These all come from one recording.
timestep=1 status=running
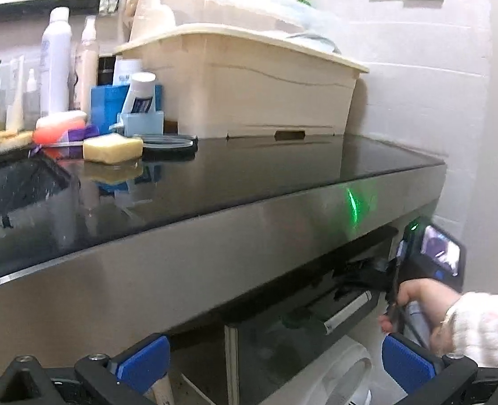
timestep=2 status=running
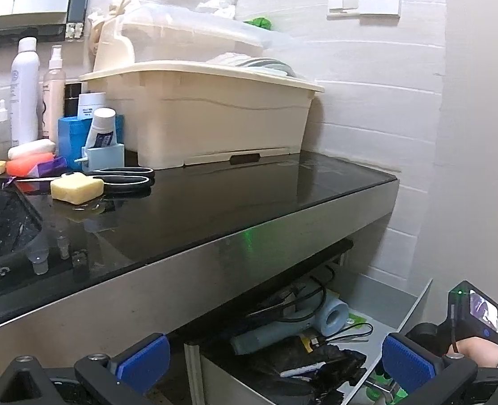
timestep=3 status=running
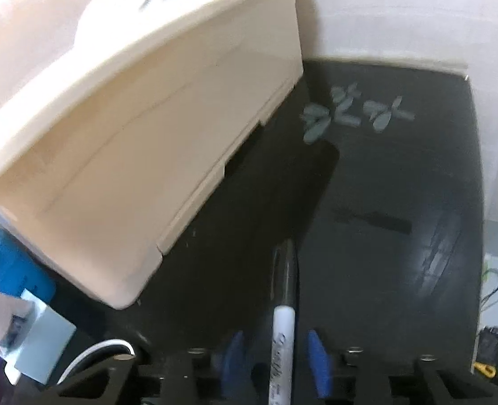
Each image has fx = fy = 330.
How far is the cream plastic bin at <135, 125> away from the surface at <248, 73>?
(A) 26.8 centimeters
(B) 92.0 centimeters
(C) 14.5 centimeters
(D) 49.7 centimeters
C
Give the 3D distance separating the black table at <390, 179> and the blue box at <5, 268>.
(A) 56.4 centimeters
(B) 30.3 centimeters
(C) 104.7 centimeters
B
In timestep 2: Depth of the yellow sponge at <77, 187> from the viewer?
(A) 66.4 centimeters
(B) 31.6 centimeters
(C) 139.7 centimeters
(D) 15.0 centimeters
B
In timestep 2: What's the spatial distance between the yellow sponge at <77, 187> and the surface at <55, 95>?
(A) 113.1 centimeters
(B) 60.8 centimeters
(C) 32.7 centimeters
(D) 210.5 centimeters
C
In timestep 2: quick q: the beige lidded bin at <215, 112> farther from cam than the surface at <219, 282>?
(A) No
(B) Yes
B
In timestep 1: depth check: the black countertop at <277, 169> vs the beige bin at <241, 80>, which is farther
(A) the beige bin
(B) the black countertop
A
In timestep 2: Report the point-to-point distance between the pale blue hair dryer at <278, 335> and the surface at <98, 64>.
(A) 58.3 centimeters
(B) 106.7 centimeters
A
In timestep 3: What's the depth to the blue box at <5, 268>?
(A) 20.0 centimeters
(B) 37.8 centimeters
A
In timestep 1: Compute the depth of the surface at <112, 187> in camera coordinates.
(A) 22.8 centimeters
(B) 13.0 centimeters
A
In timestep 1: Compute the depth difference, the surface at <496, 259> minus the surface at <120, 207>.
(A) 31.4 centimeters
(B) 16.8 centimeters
A
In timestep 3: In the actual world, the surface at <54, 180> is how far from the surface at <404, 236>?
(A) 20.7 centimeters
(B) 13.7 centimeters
A
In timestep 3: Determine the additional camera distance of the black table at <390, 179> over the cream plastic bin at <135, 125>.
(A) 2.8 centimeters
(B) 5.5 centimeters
B
